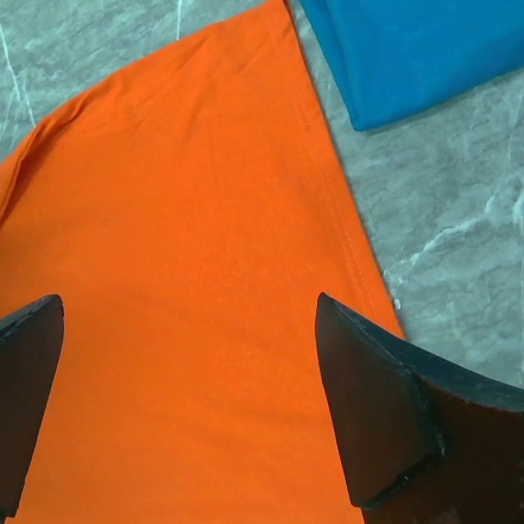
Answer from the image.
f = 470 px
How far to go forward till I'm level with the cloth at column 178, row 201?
18.0 cm
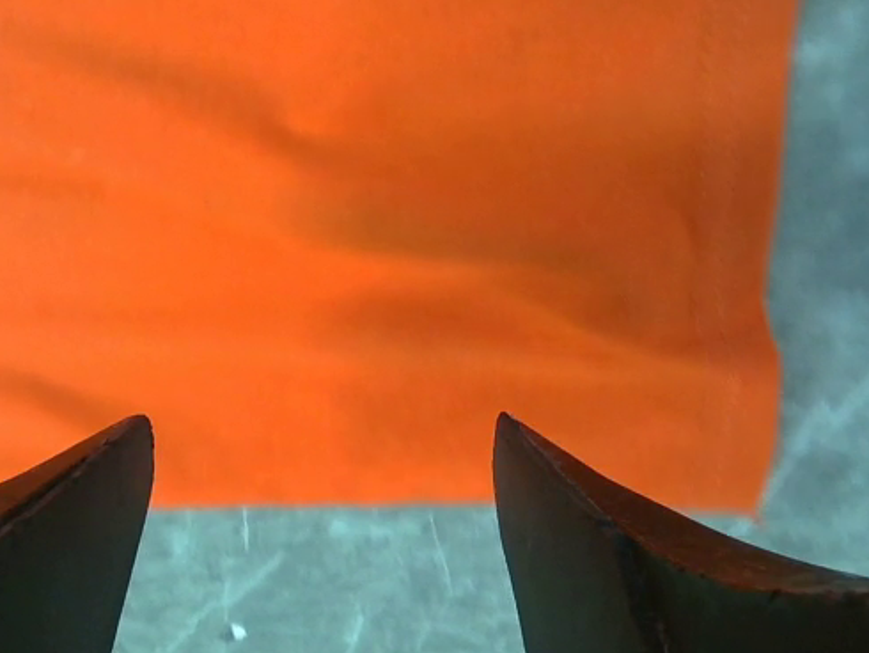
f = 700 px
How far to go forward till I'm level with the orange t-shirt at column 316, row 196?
7.0 cm
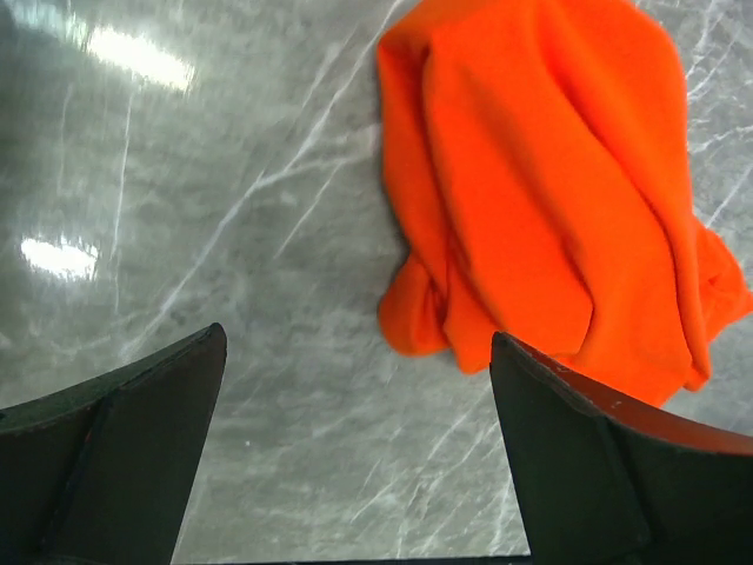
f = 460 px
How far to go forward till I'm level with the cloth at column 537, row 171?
8.8 cm
